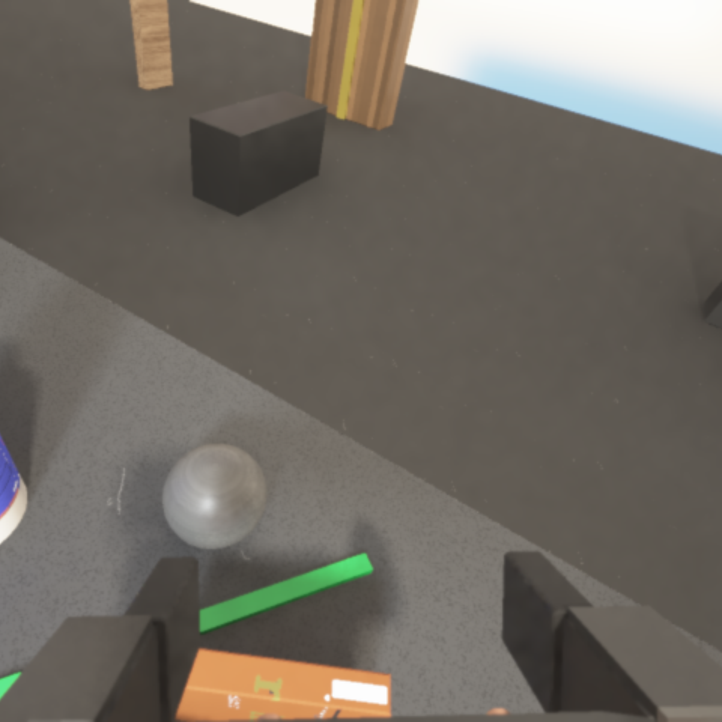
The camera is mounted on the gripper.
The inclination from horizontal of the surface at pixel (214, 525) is 65 deg.
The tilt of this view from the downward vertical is 48 deg.
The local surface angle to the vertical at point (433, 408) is 90 deg.
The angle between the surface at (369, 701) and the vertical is 89 deg.
